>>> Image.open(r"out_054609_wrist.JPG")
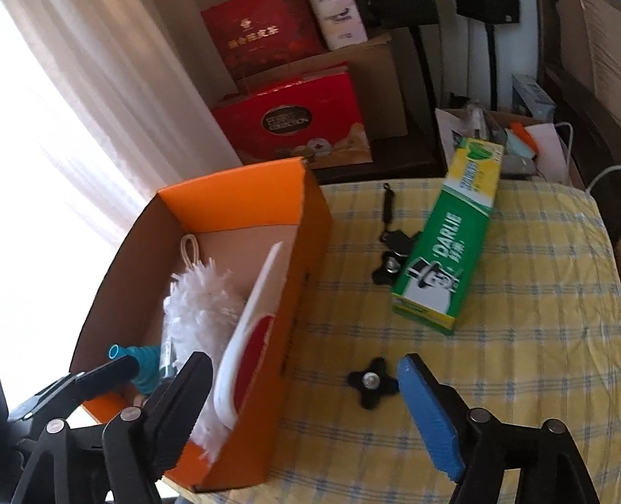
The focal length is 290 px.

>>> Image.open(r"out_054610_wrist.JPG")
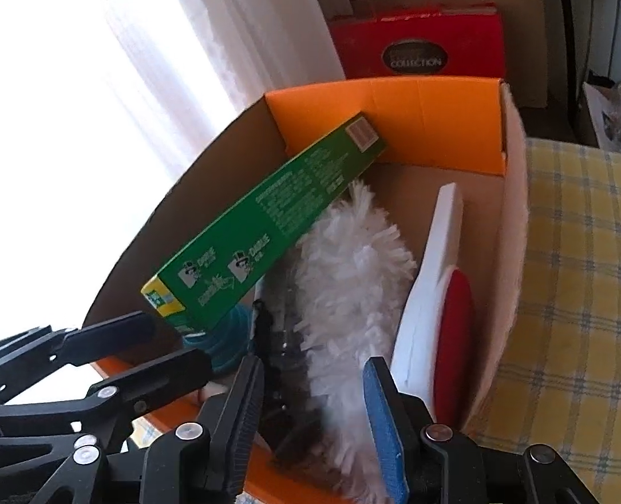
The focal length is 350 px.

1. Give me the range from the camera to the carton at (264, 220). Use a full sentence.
The carton at (264, 220) has a depth from the camera of 8.3 in.
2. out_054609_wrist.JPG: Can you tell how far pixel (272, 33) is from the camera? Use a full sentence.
Pixel (272, 33) lies at roughly 19.5 in from the camera.
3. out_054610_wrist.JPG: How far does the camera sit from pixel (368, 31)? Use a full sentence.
Pixel (368, 31) is at a depth of 20.5 in.
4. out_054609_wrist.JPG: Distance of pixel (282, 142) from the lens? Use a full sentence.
The distance from the camera to pixel (282, 142) is 25.6 in.
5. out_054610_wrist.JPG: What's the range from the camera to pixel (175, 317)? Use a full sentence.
The estimated depth of pixel (175, 317) from the camera is 7.6 in.
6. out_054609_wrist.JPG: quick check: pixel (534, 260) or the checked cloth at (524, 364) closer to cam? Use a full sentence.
Of pixel (534, 260) and the checked cloth at (524, 364), the camera is closer to the checked cloth at (524, 364).
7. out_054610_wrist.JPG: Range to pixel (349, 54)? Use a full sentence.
Pixel (349, 54) has a depth from the camera of 22.5 in.
